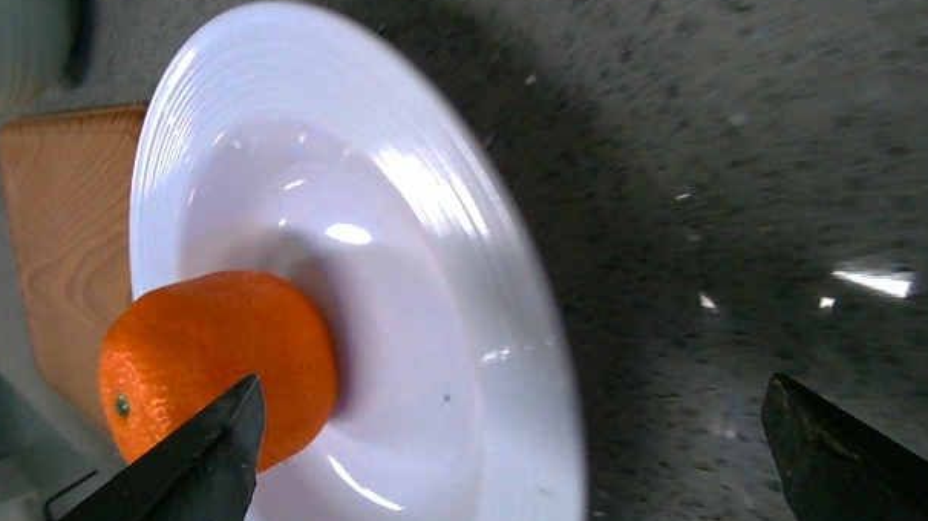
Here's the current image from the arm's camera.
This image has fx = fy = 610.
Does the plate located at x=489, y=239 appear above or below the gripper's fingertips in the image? Above.
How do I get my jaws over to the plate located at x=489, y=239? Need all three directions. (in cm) 0.0 cm to the left, then 0.8 cm up, then 3.8 cm forward.
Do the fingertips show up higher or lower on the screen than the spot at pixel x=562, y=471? Higher.
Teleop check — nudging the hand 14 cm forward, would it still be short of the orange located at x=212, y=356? No.
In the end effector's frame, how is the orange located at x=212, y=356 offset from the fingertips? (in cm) 7.9 cm to the left, then 4.7 cm down, then 6.5 cm forward.
